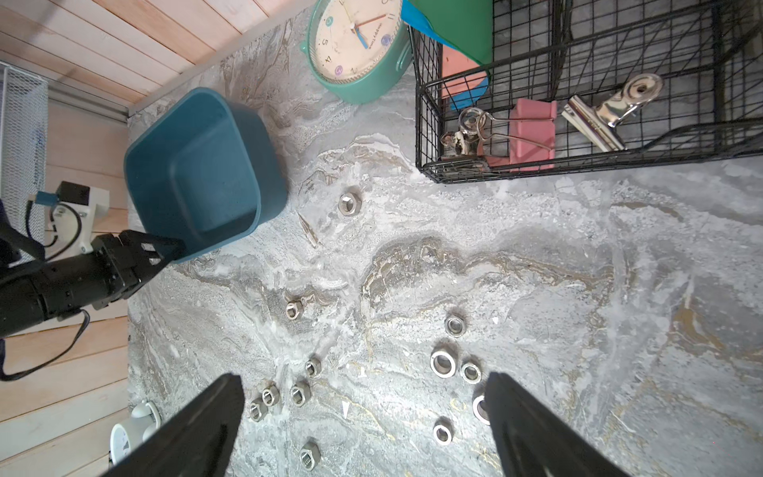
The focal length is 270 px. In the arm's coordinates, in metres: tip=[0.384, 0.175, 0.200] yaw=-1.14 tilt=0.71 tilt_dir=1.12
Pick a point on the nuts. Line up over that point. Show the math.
Nuts: pixel (443, 363)
Going straight down, the gripper lands at: (460, 303)
Offset right in the picture ≈ -0.016 m
Offset up in the picture ≈ -0.056 m
Picture right, in the arm's axes = (cos(yaw), sin(yaw)) = (cos(-1.14), sin(-1.14)) = (0.418, -0.909)
Picture up, in the arm's axes = (-sin(yaw), cos(yaw)) = (0.909, 0.418)
Move = offset right * picture right + offset up * picture up = -0.016 * (0.418, -0.909) + (-0.056) * (0.909, 0.418) = (-0.058, -0.009) m
Goal = tip + move = (0.384, 0.175) + (-0.058, -0.009) = (0.326, 0.166) m
Distance to move = sqrt((-0.058)^2 + (-0.009)^2) = 0.059 m
Lined up to begin with (within 0.02 m)? 0.059 >= 0.02, so no
